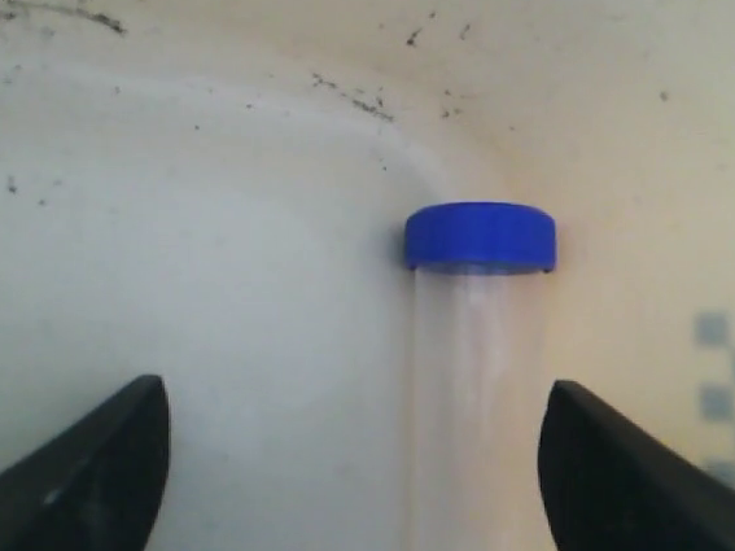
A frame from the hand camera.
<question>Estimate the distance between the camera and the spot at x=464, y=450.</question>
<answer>Roughly 5.7 inches.</answer>
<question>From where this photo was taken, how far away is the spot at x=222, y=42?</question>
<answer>The depth is 5.4 inches.</answer>
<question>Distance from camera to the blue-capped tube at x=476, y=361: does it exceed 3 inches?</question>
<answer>yep</answer>
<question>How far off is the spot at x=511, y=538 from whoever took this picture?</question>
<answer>5.7 inches from the camera.</answer>
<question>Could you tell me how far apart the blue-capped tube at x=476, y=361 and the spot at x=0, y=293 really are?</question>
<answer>Best guess: 3.9 inches.</answer>
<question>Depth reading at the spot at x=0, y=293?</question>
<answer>The camera is 4.6 inches from the spot at x=0, y=293.</answer>
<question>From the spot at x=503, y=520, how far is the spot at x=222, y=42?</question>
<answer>It's about 4.8 inches.</answer>
